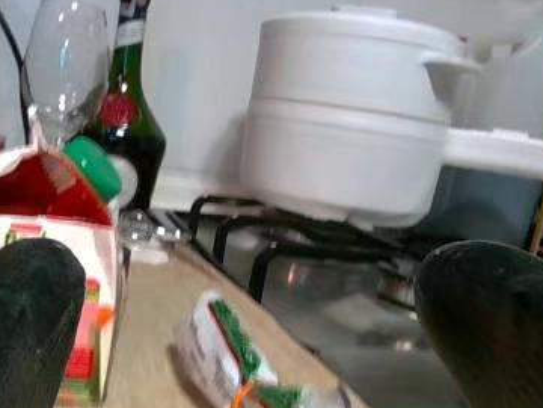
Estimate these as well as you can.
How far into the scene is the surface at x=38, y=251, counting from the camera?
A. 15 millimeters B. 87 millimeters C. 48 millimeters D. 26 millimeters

B.

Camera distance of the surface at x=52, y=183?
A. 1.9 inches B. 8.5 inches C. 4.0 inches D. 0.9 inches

B.

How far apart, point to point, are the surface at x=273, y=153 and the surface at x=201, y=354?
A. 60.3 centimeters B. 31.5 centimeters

B.

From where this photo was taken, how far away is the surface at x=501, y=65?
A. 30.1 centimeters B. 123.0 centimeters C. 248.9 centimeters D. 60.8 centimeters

D.

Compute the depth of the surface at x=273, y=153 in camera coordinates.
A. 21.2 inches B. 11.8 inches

A.

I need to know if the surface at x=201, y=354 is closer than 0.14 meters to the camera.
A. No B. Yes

A.

